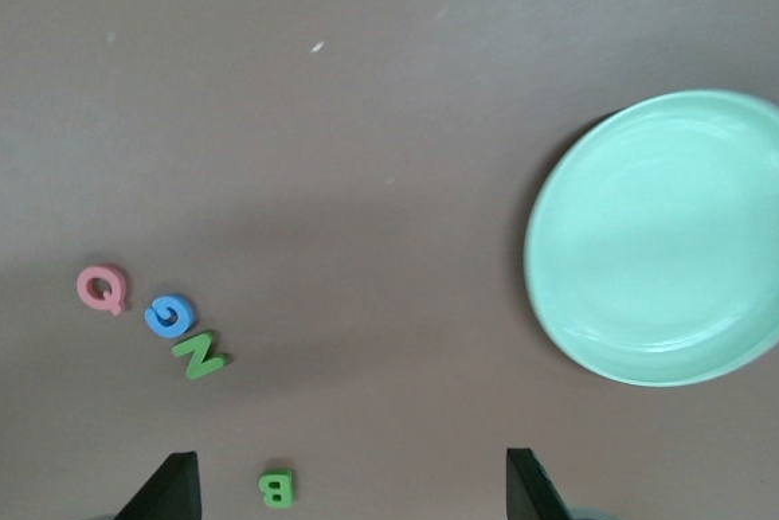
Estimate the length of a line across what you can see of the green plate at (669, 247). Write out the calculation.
True span: about 19.5 cm
Edge pixels: (669, 94), (669, 384)
Apparent span = 384 - 94 = 290 px
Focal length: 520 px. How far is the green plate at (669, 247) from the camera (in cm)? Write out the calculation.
Distance from the camera = focal length * true span / apparent span = 520 * 19.5 / 290 = 35.0 cm
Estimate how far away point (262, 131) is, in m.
0.34
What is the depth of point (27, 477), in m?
0.42
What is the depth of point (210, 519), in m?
0.42
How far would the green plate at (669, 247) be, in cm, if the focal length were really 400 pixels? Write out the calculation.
Distance from the camera = focal length * true span / apparent span = 400 * 19.5 / 290 = 26.9 cm
